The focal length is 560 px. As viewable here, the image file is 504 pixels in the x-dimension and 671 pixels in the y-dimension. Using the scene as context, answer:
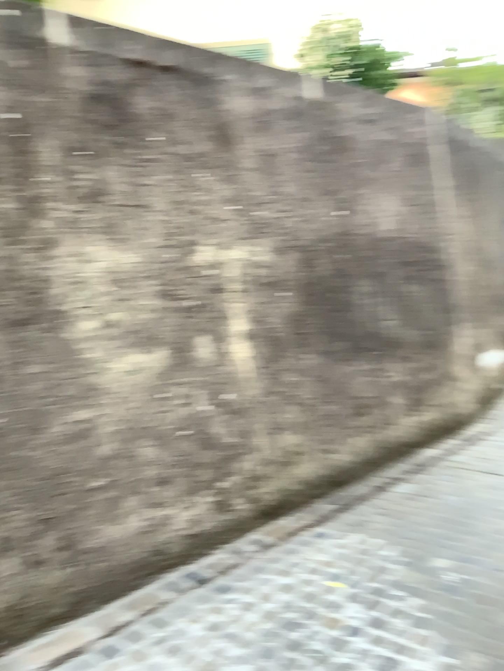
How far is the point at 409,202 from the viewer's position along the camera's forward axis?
462 centimetres

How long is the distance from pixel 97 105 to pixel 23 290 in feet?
3.06

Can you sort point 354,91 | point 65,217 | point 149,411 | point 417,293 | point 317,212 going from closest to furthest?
1. point 65,217
2. point 149,411
3. point 317,212
4. point 354,91
5. point 417,293

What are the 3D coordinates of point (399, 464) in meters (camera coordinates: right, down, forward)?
(1.06, 0.95, 4.08)

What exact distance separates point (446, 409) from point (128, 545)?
10.7 ft

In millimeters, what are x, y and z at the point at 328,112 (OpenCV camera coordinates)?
(511, -1505, 3834)

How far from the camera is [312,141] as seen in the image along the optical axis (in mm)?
3703

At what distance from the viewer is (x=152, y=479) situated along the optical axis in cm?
266

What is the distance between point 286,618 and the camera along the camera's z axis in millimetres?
2320

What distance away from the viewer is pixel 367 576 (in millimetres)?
2617

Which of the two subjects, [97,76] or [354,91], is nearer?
[97,76]

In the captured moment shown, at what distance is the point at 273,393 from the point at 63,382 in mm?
1321

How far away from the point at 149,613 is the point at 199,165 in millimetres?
2170

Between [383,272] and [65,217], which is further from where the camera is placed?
[383,272]

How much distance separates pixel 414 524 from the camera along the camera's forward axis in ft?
10.3

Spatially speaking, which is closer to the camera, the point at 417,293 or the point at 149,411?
the point at 149,411

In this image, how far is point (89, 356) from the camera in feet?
8.05

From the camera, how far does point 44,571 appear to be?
2.25 m

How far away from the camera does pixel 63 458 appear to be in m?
2.34

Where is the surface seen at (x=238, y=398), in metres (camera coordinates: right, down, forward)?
(-0.08, 0.36, 3.10)

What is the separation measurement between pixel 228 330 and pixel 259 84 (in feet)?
4.86

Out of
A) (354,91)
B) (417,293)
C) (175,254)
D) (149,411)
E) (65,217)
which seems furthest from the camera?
(417,293)

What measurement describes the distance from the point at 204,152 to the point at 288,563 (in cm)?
216
